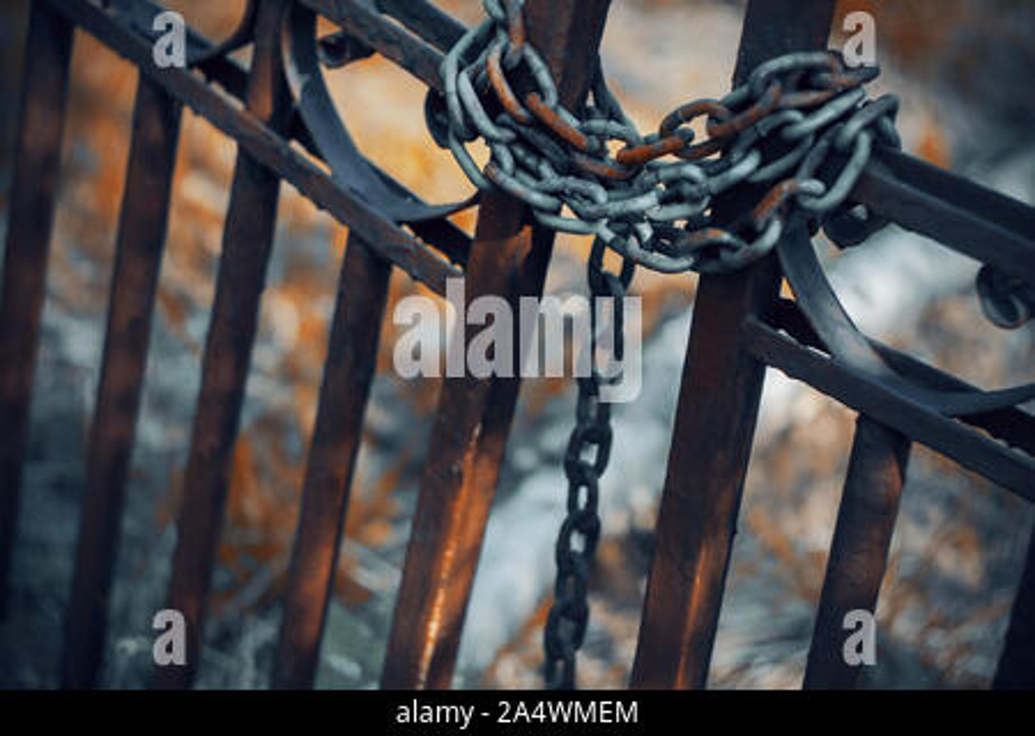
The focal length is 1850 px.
What is the depth value of the vertical metal bar at (x=123, y=376)?
Answer: 1.175 m
How far away from the viewer does pixel (x=148, y=509) sit?
Answer: 1.550 m
Quick one: depth of pixel (x=911, y=171)?
Answer: 0.824 m
Estimate the distance between the camera and pixel (x=723, y=141).
Answer: 0.827 m
Along the viewing direction, how far away is pixel (x=753, y=123)?
Answer: 0.812 m
Tell me how far it is between the vertical metal bar at (x=123, y=376) and pixel (x=148, y=509).
Answer: 0.397 m
